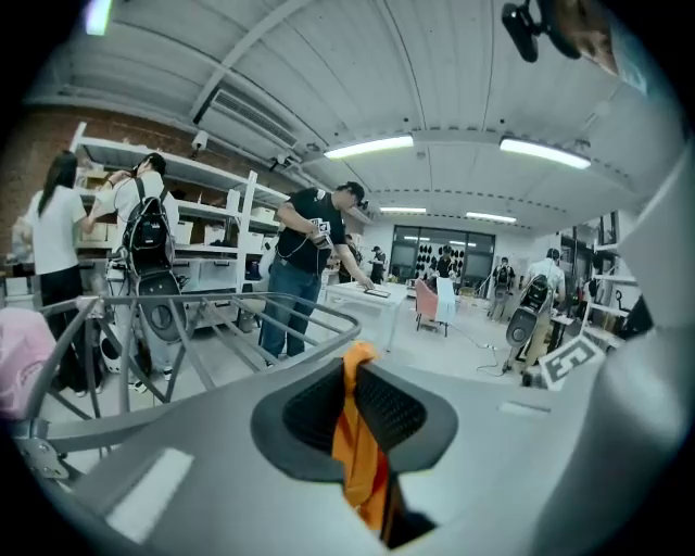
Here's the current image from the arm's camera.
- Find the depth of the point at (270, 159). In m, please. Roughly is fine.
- 2.20 m.
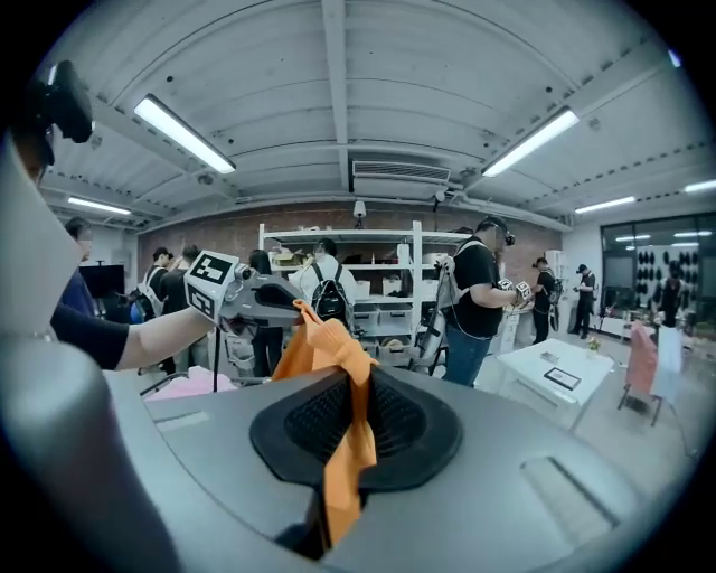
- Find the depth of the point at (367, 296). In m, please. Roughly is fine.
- 1.97 m.
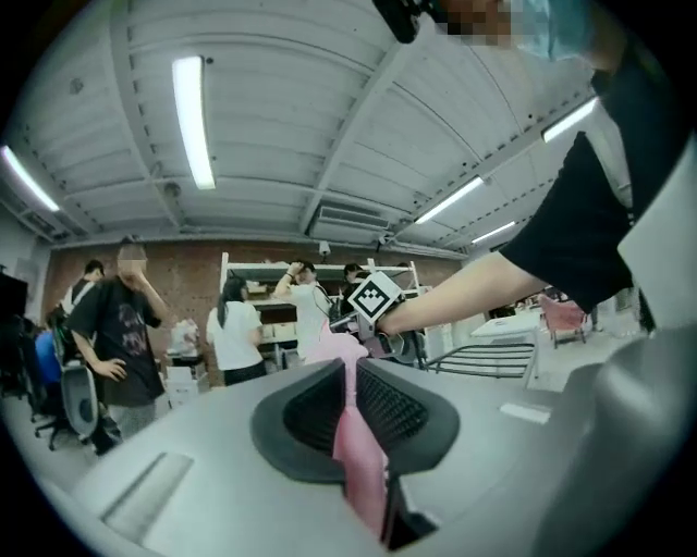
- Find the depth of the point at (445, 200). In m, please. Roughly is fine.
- 2.00 m.
